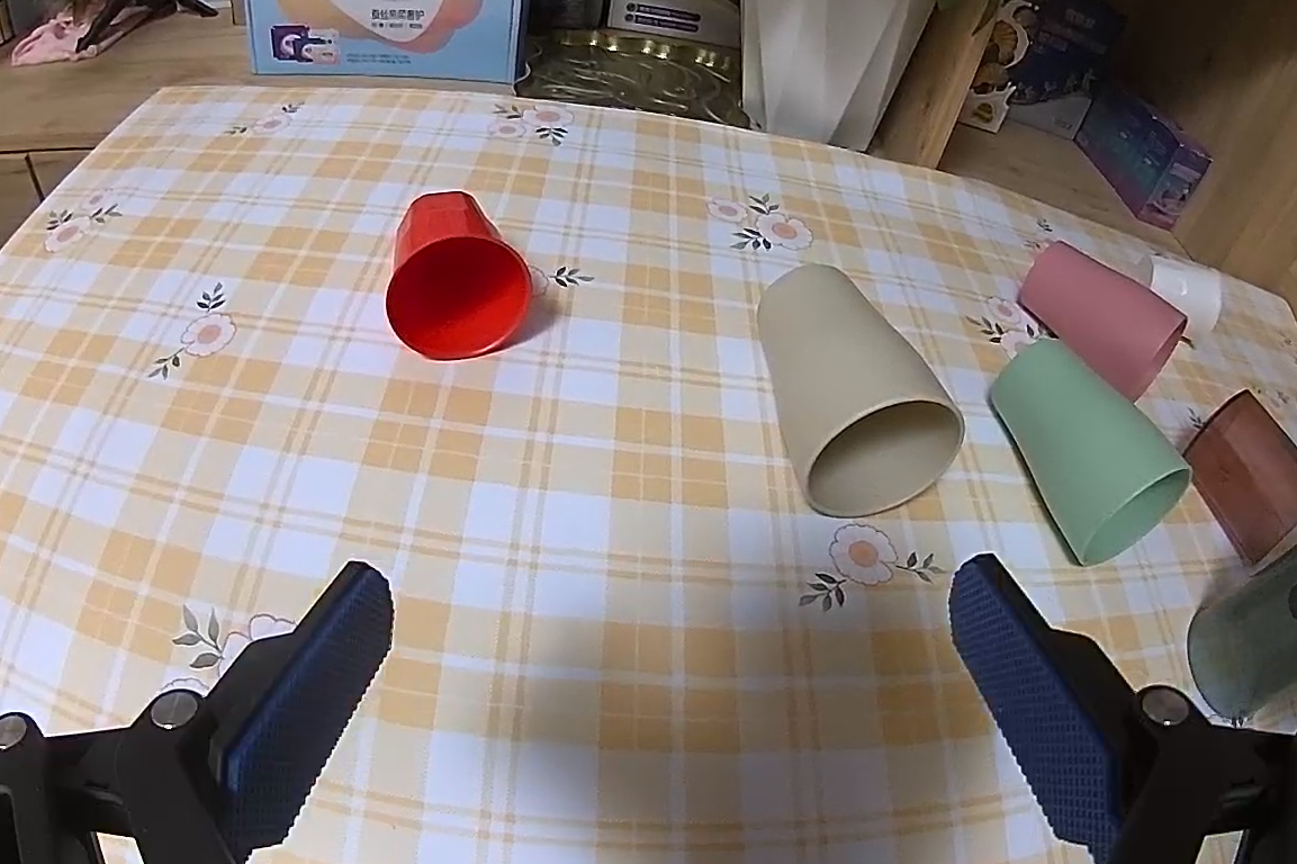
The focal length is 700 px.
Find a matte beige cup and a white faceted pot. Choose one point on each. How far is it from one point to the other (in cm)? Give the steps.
Matte beige cup: pixel (858, 393), depth: about 25.6 cm
White faceted pot: pixel (826, 51), depth: about 49.1 cm
Offset in the image plane: about 25.9 cm
Depth offset = 49.1 - 25.6 = 23.5 cm
Straight-line distance = sqrt(offset in the image plane^2 + depth offset^2) = sqrt(25.9^2 + 23.5^2) = 35.0 cm
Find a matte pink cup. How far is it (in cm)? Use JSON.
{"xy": [1102, 316], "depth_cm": 37.0}
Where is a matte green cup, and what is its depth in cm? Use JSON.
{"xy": [1086, 447], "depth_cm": 27.7}
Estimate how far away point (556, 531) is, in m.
0.264
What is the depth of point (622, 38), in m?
0.679
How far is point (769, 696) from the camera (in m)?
0.231
